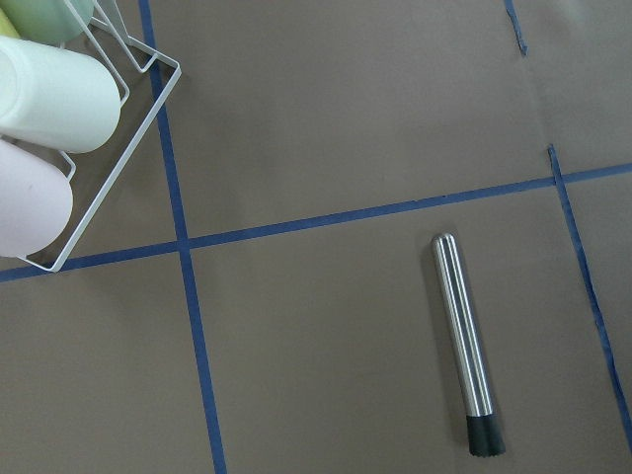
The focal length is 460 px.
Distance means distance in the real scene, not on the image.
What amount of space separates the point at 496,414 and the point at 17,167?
45.2 centimetres

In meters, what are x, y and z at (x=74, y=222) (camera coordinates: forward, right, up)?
(0.419, -0.221, 0.016)

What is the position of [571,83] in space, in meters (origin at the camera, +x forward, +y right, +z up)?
(0.526, 0.293, 0.180)

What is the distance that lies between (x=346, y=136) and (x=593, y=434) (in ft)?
1.29

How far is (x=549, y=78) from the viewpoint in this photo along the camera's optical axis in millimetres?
523

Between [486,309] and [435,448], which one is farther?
[486,309]

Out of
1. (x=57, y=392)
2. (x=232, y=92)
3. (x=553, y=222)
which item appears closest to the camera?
(x=57, y=392)

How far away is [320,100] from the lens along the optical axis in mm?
477

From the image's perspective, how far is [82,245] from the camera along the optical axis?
41.8 centimetres

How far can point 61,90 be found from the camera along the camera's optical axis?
0.29 meters

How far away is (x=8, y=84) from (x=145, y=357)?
0.800 ft

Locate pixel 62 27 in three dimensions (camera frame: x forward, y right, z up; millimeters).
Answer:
(353, -196, 165)

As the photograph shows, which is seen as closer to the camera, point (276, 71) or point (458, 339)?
point (458, 339)

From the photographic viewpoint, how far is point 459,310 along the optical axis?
1.461ft

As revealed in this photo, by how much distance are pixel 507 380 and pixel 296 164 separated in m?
0.30

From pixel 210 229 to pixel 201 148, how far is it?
0.266ft

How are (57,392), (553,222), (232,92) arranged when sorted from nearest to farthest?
1. (57,392)
2. (232,92)
3. (553,222)

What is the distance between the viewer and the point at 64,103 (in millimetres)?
299

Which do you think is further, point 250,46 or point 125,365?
point 250,46

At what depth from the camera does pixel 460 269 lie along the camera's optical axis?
45.3 cm

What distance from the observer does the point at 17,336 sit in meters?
0.40

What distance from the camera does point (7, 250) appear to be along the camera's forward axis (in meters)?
0.31

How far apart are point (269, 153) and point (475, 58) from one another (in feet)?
0.85
